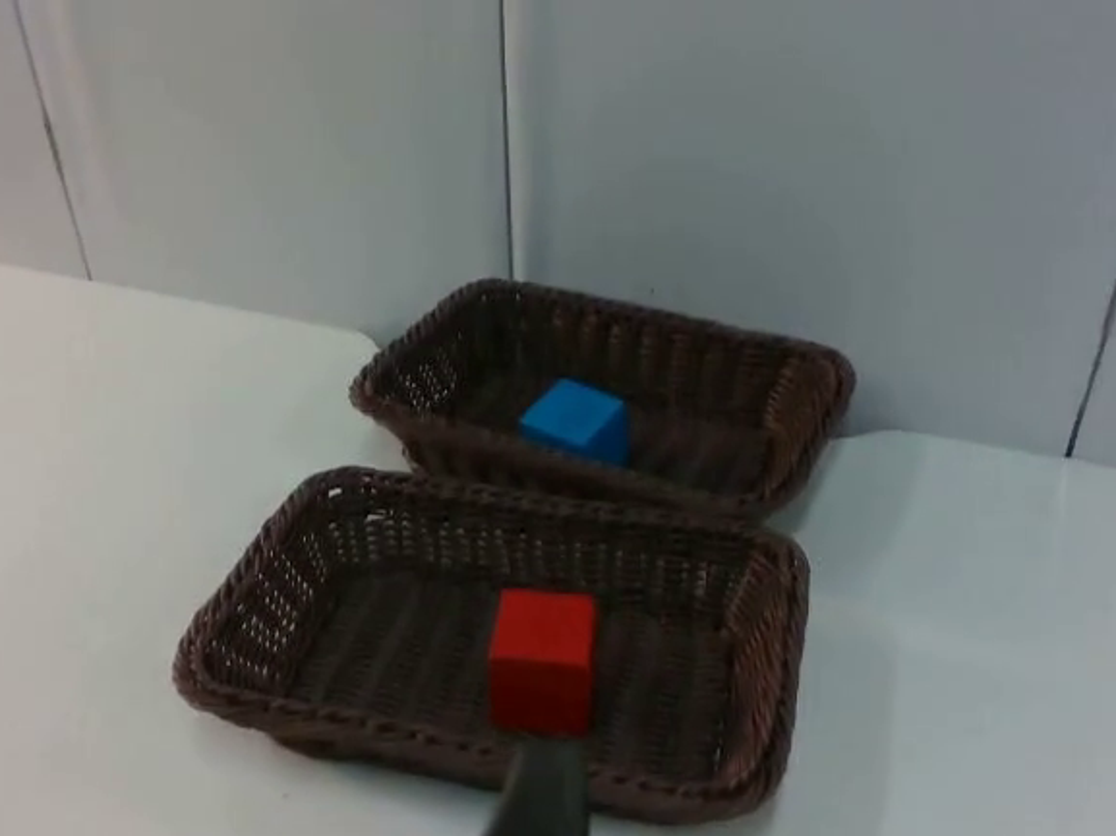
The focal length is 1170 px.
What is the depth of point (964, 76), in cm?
66.8
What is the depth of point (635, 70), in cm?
73.9
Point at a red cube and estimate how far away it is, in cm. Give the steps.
Position in the image: (540, 658)
Edge pixels: (489, 659), (589, 665)
Size in pixels = sqrt((589 - 489)^2 + (665 - 659)^2) = 100 px
True size ≈ 4.8 cm
Distance = focal length * true size / size in pixels = 1170 * 4.8 / 100 = 56.2 cm
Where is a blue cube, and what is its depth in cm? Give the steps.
Position in the image: (575, 417)
Edge pixels: (534, 404), (627, 435)
Size in pixels = sqrt((627 - 534)^2 + (435 - 404)^2) = 98 px
True size ≈ 6.2 cm
Distance = focal length * true size / size in pixels = 1170 * 6.2 / 98 = 74.0 cm
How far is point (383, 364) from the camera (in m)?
0.77
